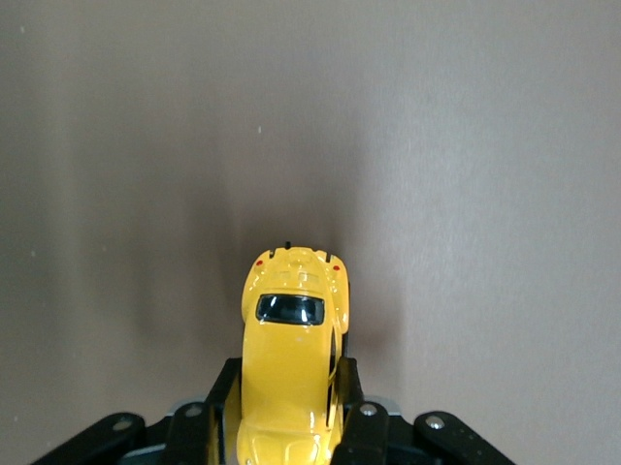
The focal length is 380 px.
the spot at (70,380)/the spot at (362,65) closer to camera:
The spot at (362,65)
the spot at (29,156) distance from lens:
17.6 centimeters
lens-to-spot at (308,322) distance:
14.4 centimeters
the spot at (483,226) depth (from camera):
16.5 centimeters
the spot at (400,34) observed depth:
15.9 centimeters
